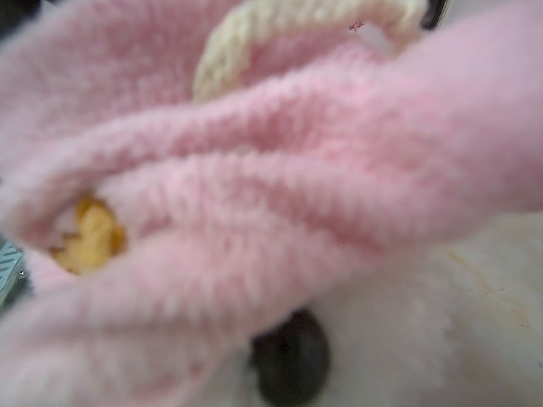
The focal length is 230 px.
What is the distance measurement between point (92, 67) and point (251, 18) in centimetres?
3.9

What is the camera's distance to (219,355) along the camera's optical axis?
0.06m

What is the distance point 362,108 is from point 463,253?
0.893ft

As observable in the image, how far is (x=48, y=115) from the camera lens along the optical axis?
0.05 metres

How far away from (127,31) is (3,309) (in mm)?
304

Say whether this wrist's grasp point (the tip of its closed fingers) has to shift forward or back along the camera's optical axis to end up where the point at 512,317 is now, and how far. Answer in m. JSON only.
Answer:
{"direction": "forward", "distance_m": 0.117}

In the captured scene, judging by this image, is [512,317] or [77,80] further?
[512,317]

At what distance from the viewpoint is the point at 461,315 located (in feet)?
0.69

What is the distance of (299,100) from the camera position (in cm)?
5.0

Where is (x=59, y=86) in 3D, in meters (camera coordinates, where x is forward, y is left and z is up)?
(0.048, 0.050, 0.026)

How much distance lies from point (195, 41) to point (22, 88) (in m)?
0.04

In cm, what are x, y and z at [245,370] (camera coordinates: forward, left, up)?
(6.1, 0.7, -4.1)

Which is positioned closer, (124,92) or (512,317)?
(124,92)

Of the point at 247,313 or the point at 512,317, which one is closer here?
the point at 247,313

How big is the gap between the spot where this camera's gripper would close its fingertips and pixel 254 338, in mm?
38

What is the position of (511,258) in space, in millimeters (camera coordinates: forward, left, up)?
(249, -228, -49)

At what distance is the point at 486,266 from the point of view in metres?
0.24

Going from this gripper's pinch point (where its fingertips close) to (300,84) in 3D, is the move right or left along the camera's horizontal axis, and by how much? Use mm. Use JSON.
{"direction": "right", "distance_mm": 18}

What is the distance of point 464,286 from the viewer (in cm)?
22.9

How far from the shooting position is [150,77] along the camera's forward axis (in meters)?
0.05

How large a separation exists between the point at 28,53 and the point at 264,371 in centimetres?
9.2

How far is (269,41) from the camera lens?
5.0 centimetres

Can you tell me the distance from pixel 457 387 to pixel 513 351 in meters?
0.06

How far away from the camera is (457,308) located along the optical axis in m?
0.22

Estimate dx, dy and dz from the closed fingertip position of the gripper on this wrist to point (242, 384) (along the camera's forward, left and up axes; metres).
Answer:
(-0.036, -0.004, 0.003)
